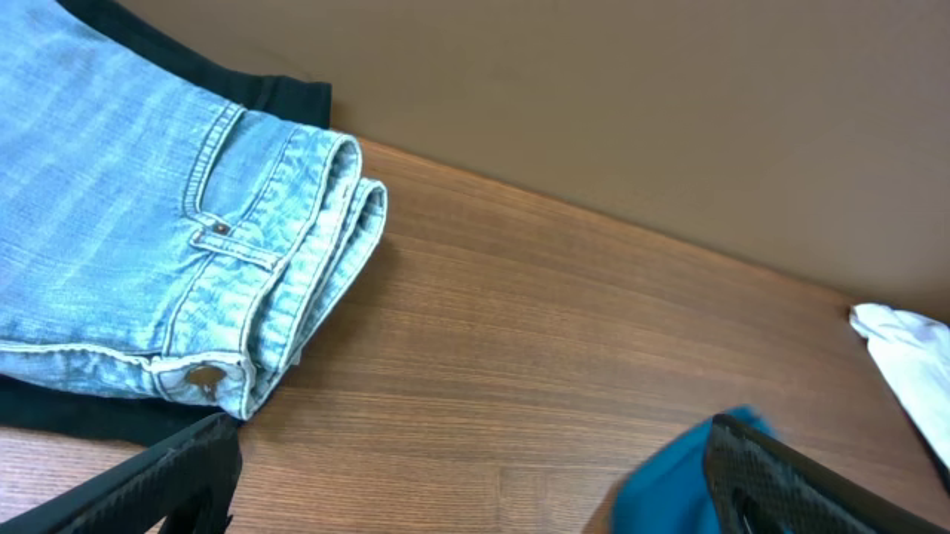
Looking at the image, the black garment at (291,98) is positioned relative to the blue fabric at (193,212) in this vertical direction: up.
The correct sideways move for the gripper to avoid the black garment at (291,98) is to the right.
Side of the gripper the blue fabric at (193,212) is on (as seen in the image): left
